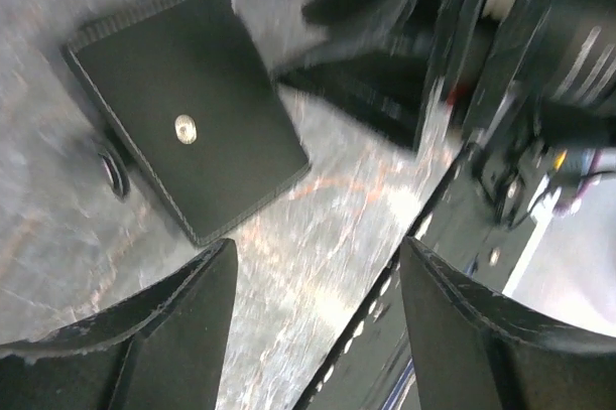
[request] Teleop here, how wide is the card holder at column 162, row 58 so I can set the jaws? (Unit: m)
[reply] Approximately 0.078 m.
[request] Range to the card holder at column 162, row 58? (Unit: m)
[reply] Approximately 0.185 m.
